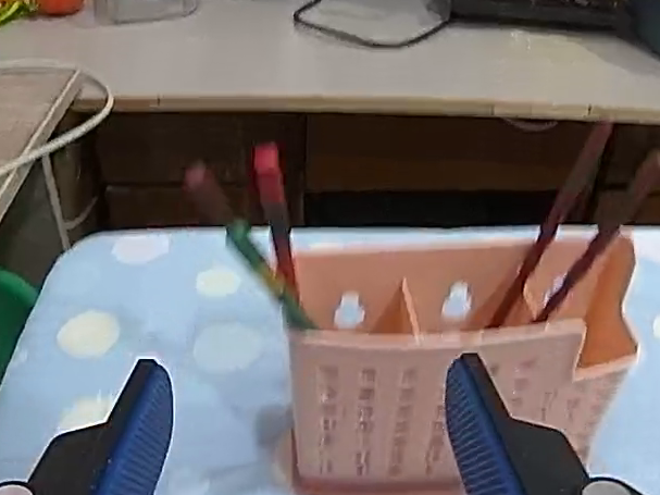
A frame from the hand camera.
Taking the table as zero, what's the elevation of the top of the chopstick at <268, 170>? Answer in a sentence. Its top is 23.6 cm up.
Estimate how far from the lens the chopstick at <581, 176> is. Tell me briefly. 31.1 cm from the camera.
